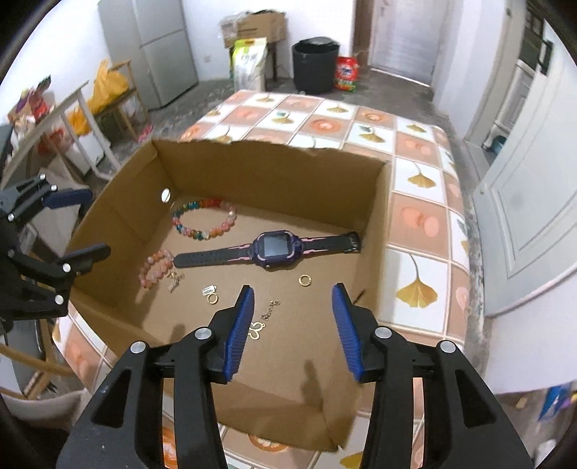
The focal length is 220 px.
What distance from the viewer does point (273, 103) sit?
0.49 m

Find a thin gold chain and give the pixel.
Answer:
(269, 311)

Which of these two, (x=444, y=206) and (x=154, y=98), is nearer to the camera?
(x=444, y=206)

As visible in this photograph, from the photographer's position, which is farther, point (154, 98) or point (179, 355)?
point (154, 98)

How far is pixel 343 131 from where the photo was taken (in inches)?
15.91

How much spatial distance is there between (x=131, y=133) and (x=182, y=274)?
5.414ft

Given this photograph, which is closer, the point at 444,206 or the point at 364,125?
the point at 444,206

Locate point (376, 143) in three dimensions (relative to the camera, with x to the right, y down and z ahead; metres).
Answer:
(0.159, -0.182, 0.382)

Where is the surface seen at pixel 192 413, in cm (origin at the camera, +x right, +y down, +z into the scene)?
(-2.6, 4.6, 3.9)

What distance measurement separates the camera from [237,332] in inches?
3.13

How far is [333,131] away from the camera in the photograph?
1.326ft

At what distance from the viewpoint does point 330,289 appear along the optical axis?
240 mm

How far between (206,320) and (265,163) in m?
0.18

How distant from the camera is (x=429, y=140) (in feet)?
1.28

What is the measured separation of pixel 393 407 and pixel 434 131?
57.8 cm

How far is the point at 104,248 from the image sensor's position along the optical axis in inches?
5.57

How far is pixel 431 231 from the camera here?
260 mm

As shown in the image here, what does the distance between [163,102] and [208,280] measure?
2.08 meters
